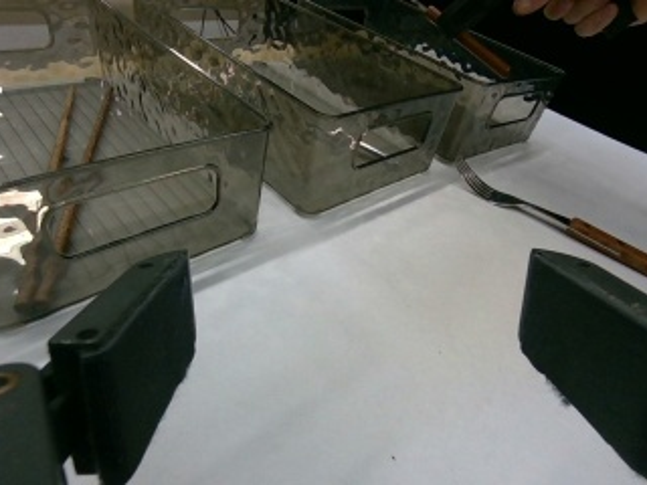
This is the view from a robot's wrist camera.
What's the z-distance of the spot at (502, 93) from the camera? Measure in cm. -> Approximately 38.0 cm.
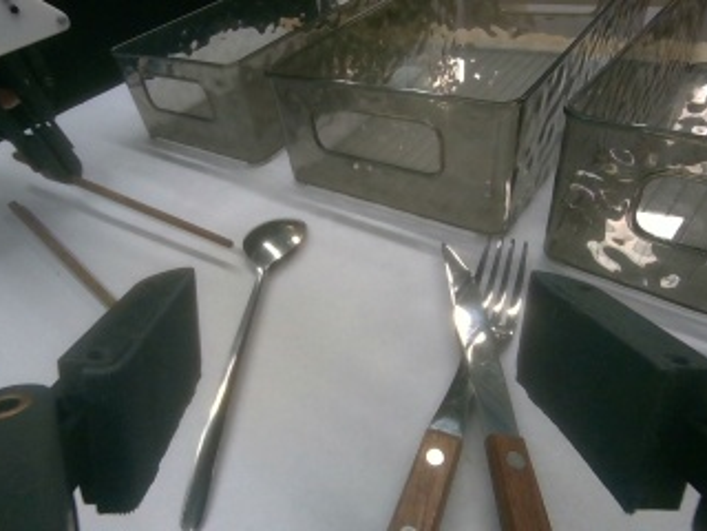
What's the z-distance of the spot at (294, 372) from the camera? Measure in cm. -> Approximately 21.4 cm.
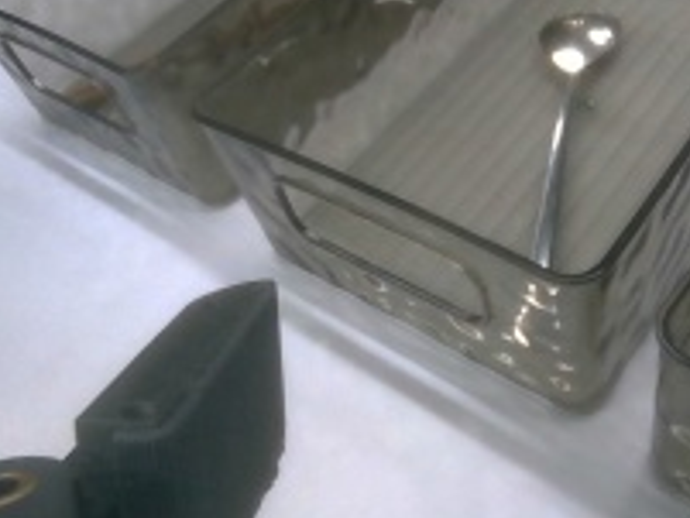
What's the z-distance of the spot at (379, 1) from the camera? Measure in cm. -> Approximately 31.1 cm.
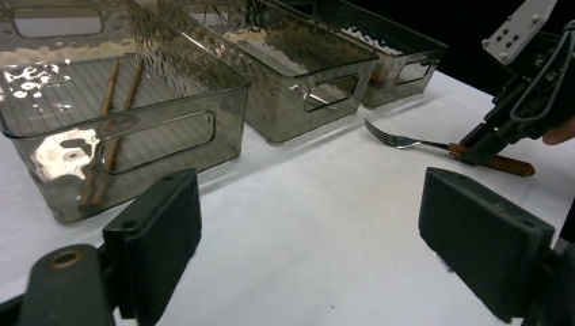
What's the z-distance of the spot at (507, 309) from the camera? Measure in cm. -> Approximately 6.6 cm.
